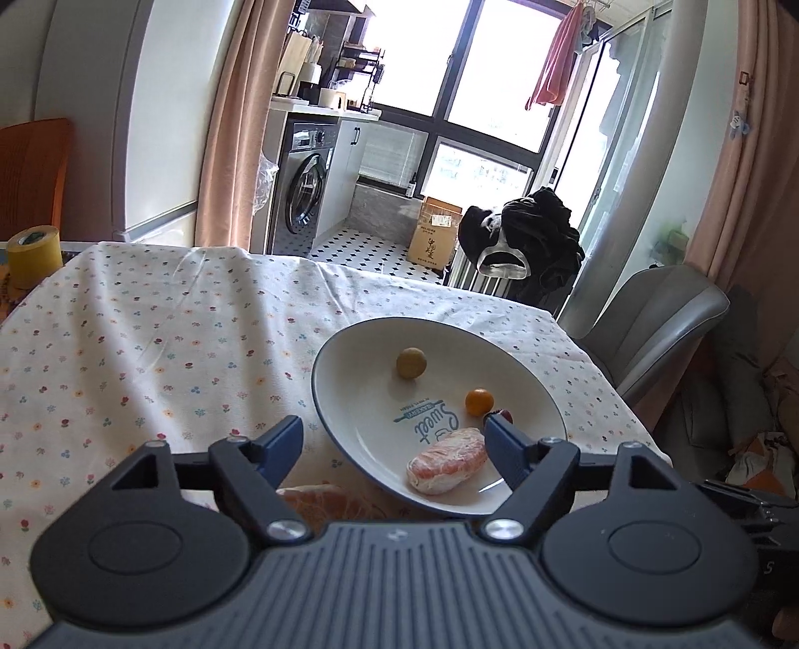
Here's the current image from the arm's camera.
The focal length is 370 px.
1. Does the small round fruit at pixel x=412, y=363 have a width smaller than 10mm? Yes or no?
no
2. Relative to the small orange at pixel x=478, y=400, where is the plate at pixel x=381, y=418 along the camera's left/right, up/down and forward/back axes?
left: 82mm; down: 9mm; back: 24mm
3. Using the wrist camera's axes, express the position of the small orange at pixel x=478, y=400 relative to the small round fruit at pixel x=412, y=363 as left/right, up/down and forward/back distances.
right: 56mm; down: 31mm; back: 13mm
